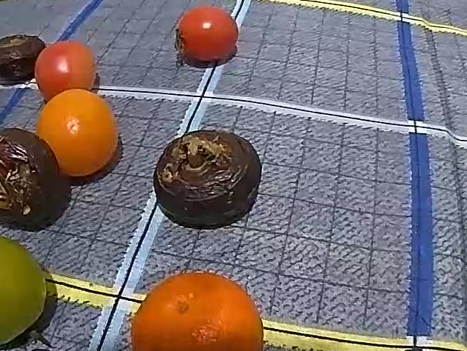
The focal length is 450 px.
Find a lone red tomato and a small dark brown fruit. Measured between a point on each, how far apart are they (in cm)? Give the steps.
Lone red tomato: pixel (207, 33), depth ≈ 21.0 cm
Small dark brown fruit: pixel (16, 57), depth ≈ 21.5 cm
Difference in the image plane ≈ 10.6 cm
Depth difference = 21.5 - 21.0 = 0.5 cm
Straight-line distance = sqrt(difference in the image plane^2 + depth difference^2) = sqrt(10.6^2 + 0.5^2) = 10.6 cm
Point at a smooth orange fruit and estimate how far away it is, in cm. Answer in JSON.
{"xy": [77, 132], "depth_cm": 16.6}
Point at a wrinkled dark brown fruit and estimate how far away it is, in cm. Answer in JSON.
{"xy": [18, 176], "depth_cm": 15.2}
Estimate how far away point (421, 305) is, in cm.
14.6
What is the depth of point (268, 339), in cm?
14.5
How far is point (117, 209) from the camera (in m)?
0.177
